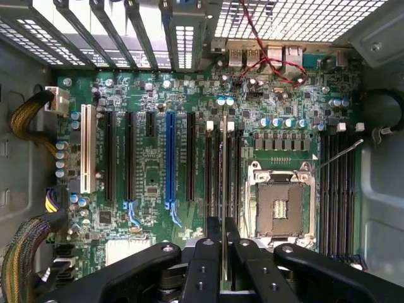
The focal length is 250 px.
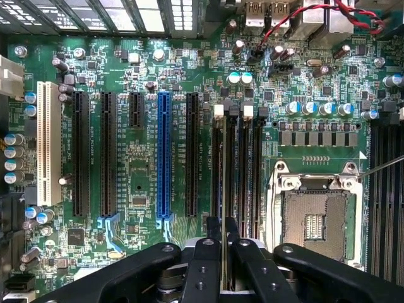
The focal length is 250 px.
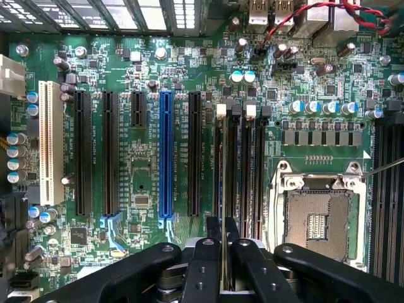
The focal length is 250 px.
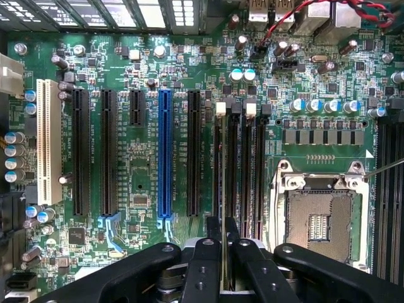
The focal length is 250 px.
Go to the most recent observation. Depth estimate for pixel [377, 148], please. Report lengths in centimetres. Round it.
19 centimetres
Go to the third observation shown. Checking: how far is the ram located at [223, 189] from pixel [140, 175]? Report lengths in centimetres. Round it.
6 centimetres
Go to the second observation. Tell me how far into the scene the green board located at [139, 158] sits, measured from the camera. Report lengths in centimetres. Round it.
19 centimetres
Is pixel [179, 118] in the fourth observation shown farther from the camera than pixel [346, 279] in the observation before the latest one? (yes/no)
yes
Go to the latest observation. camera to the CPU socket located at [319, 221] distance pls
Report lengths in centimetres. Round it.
19 centimetres
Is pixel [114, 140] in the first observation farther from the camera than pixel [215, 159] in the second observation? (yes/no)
yes
